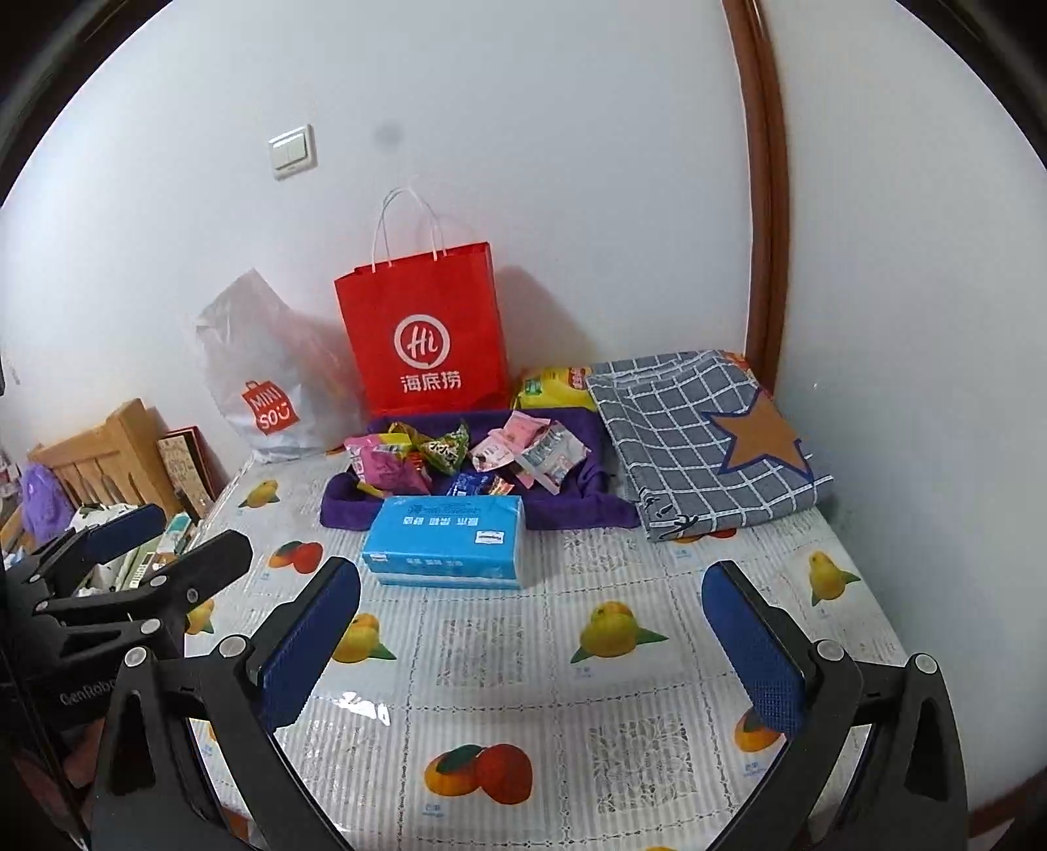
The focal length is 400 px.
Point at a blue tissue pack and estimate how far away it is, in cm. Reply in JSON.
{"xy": [430, 542], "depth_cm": 36.8}
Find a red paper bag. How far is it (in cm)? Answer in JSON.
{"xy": [423, 323], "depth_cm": 54.0}
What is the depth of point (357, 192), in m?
0.525
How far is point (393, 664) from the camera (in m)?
0.314
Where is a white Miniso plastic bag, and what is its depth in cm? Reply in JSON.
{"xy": [285, 388], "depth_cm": 53.3}
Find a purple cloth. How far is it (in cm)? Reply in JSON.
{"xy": [583, 503], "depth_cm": 42.7}
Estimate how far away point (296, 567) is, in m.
0.415
